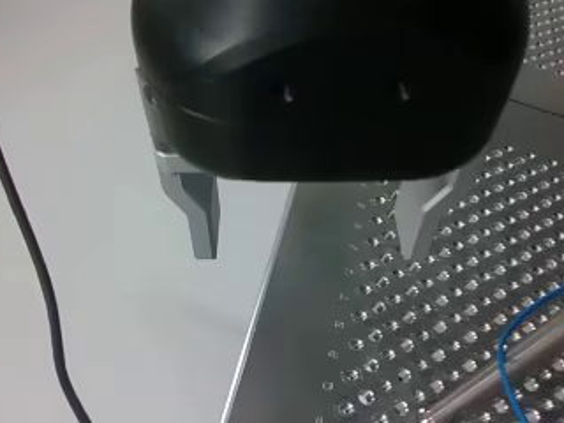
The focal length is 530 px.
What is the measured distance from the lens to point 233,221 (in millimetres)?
363

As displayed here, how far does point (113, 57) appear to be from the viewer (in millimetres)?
440

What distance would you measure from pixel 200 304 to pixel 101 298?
58 millimetres

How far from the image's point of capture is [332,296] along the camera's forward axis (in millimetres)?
341

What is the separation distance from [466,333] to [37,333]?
259mm

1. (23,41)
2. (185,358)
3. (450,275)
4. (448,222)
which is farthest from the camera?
(23,41)

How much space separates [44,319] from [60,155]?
12.3cm

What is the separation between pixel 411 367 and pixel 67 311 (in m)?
0.205

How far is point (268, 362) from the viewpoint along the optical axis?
1.006 ft

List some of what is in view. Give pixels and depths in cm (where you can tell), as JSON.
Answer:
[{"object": "black cord", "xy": [22, 219]}, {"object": "metal post", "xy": [547, 349], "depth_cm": 21.7}]

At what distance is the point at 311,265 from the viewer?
1.158 ft

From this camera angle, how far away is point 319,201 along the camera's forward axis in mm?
387

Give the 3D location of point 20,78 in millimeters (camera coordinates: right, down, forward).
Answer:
(-198, -101, 405)

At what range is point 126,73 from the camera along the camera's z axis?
431 millimetres

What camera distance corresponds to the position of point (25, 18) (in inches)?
17.58

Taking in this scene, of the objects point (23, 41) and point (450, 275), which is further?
point (23, 41)

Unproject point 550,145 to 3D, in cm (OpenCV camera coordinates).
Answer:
(23.4, -5.7, 47.7)
